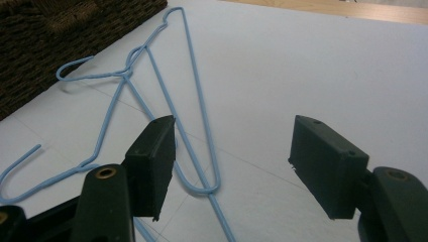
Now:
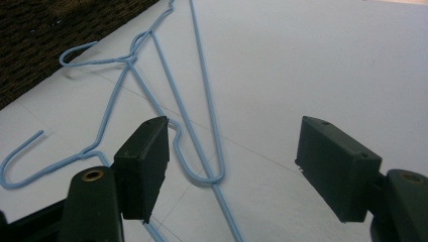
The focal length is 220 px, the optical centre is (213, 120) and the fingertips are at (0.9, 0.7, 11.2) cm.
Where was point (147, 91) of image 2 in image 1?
[143, 104]
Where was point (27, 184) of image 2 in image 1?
[24, 198]
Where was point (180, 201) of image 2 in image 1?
[178, 211]
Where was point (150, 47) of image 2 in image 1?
[146, 62]
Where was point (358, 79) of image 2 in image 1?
[343, 91]
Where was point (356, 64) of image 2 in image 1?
[341, 77]
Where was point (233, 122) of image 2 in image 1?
[227, 134]
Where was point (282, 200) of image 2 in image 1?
[275, 207]
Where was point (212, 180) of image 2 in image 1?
[208, 191]
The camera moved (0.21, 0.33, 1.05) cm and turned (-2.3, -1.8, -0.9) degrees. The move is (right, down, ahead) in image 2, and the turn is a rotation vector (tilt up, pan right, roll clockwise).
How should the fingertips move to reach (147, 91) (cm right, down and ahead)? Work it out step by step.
Same point in image 1: (143, 104)
Lens distortion: small
Without the rotation = (143, 104) rotated by (2.3, 1.8, 0.9) degrees = (151, 94)
Parallax in x = 151 - 147 = 4 px, too small to triangulate
Depth ≈ 26.5 cm
Right of the camera = (x - centre x) · depth / focal length = (147 - 213) · 26.5 / 220 = -8.0 cm
Down from the camera = (y - centre y) · depth / focal length = (91 - 120) · 26.5 / 220 = -3.5 cm
Offset = (right, down, depth) - fingertips = (-8.0, -3.5, 26.5) - (0.9, 0.7, 11.2) = (-8.9, -4.2, 15.3) cm
Between the fingers? no
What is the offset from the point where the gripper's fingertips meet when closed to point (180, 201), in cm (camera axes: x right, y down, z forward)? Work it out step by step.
Same point in image 1: (178, 211)
Lens distortion: small
Without the rotation = (178, 211) rotated by (2.3, 1.8, 0.9) degrees = (184, 200)
Parallax in x = 184 - 180 = 4 px, too small to triangulate
Depth ≈ 18.1 cm
Right of the camera = (x - centre x) · depth / focal length = (180 - 213) · 18.1 / 220 = -2.7 cm
Down from the camera = (y - centre y) · depth / focal length = (201 - 120) · 18.1 / 220 = 6.7 cm
Offset = (right, down, depth) - fingertips = (-2.7, 6.7, 18.1) - (0.9, 0.7, 11.2) = (-3.6, 6.0, 6.9) cm
Between the fingers? no
